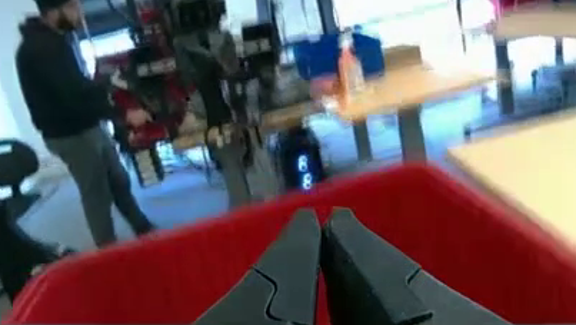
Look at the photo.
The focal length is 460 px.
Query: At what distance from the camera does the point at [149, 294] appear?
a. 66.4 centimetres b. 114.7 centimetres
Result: a
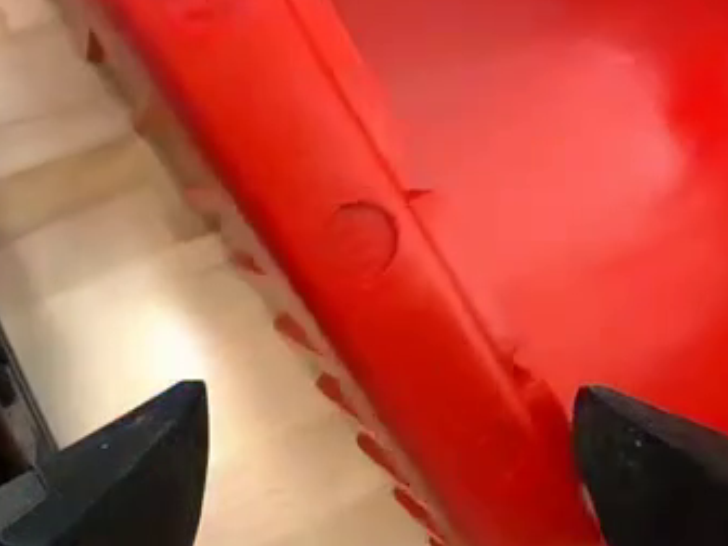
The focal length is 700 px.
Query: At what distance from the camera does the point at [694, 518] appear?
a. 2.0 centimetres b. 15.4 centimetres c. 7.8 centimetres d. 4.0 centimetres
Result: c
